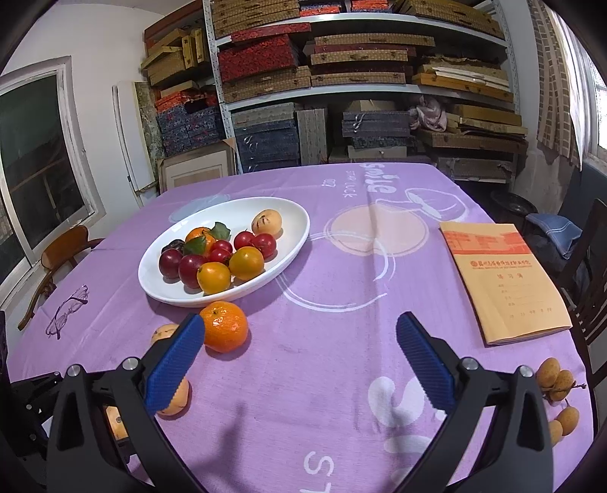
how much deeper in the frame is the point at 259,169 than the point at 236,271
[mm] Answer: The point at 259,169 is farther by 1187 mm.
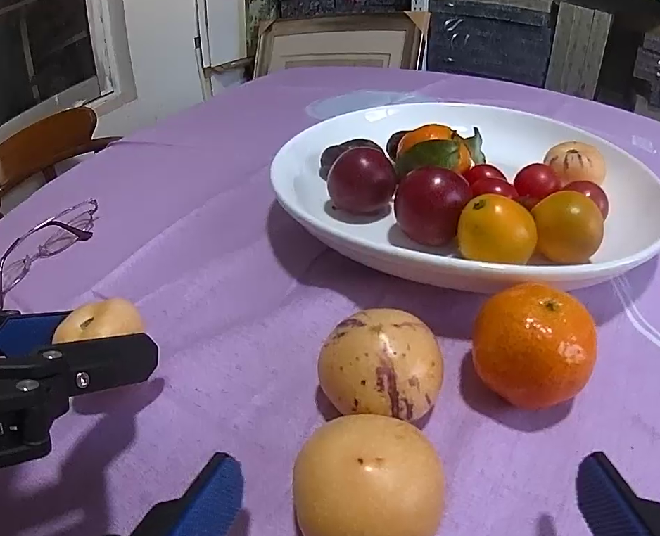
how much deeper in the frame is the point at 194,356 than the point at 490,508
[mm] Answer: The point at 194,356 is farther by 73 mm.
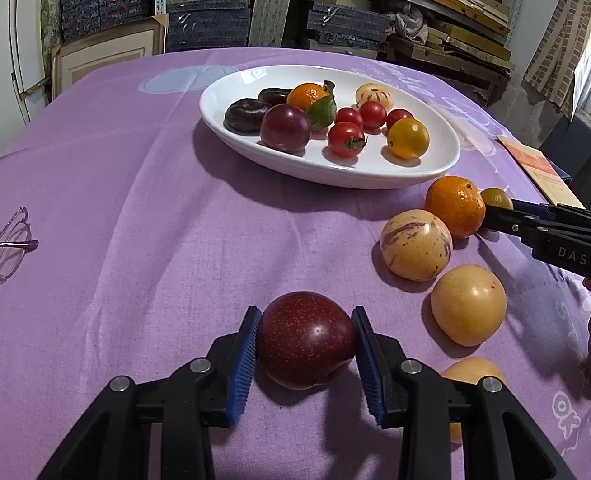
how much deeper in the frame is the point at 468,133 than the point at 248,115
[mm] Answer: The point at 468,133 is farther by 132 mm.
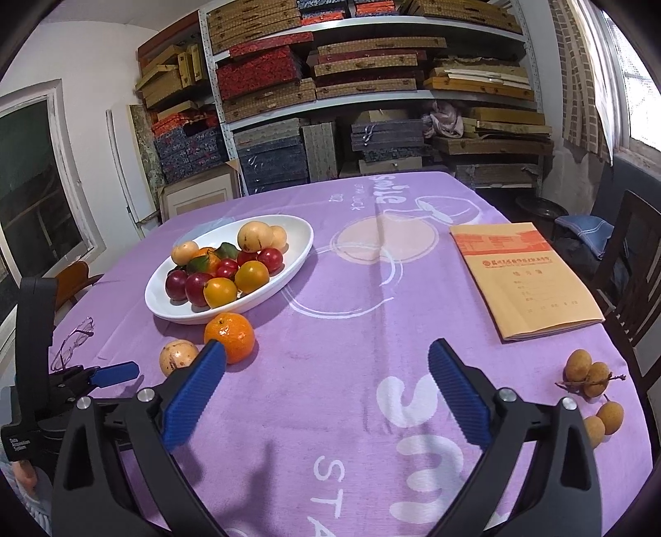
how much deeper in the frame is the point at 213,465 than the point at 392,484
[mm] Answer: The point at 213,465 is farther by 21 mm.
